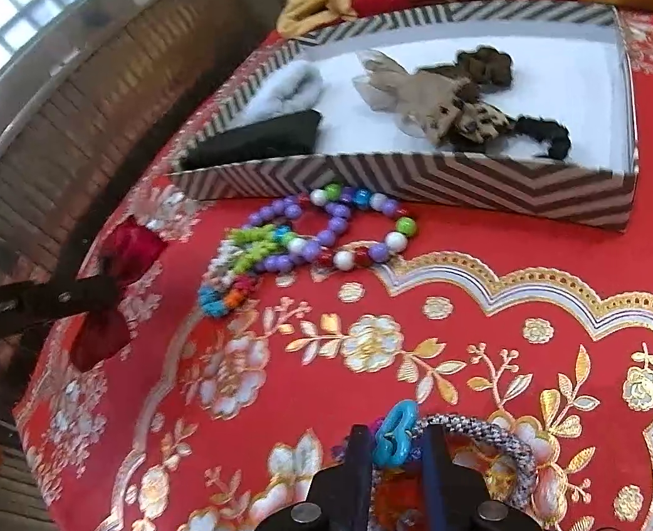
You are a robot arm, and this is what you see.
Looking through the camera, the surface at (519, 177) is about 0.147 meters away.
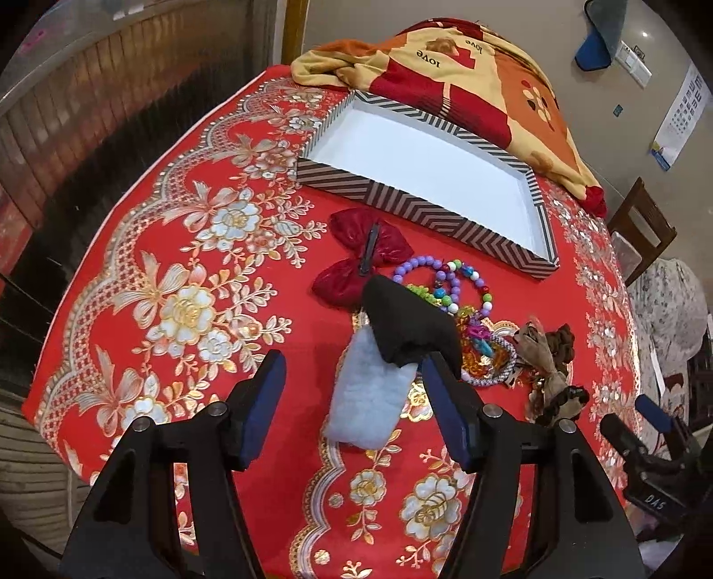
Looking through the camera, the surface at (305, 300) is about 0.225 meters away.
